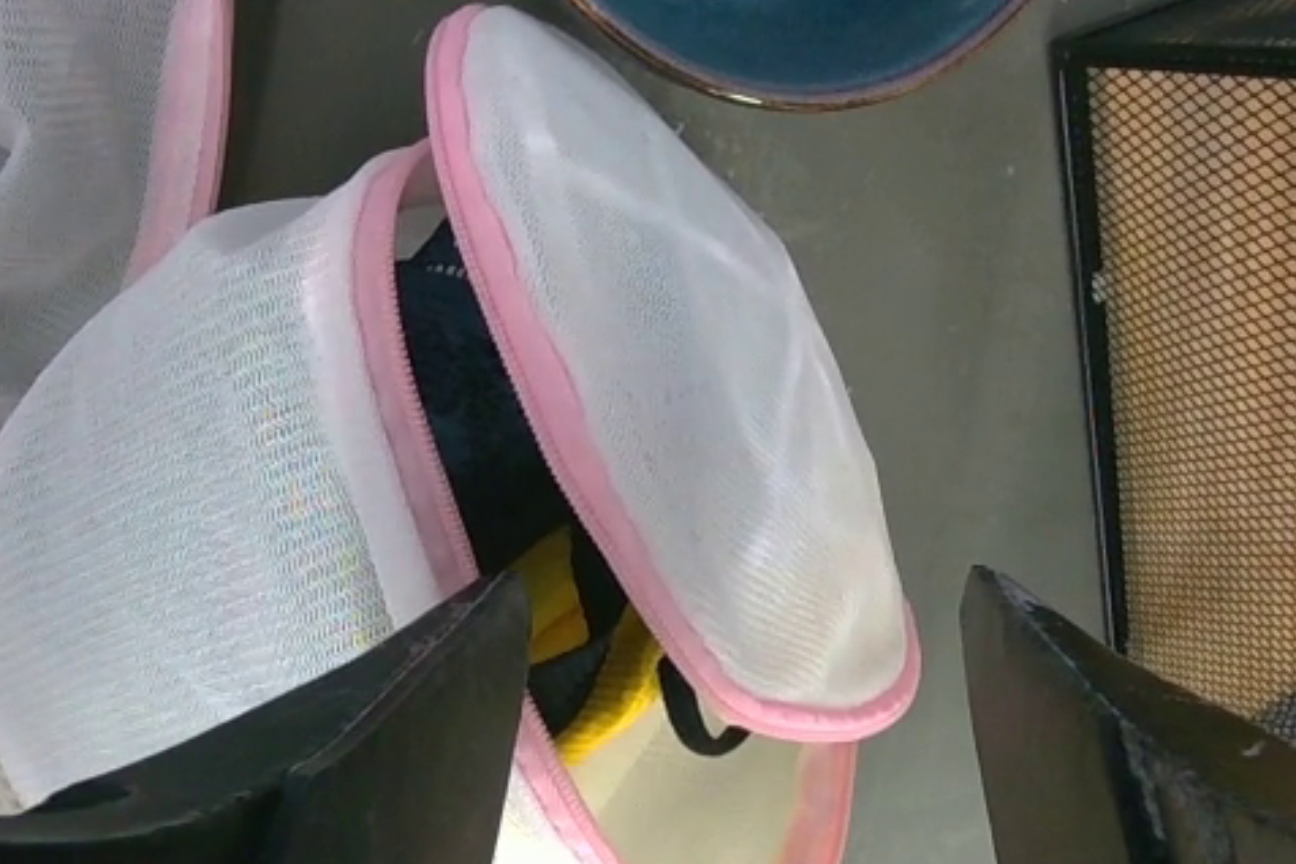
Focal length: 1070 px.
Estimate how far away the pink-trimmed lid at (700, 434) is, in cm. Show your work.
Physical span ~ 13.1 cm
Opposite edges: (517, 10), (833, 741)
Span in the image = sqrt((833 - 517)**2 + (741 - 10)**2) = 796 px
Depth = focal length * physical span / span in the image = 1070 * 13.1 / 796 = 17.6 cm
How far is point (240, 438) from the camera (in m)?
0.151
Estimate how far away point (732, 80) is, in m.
0.205
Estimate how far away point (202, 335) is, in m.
0.154
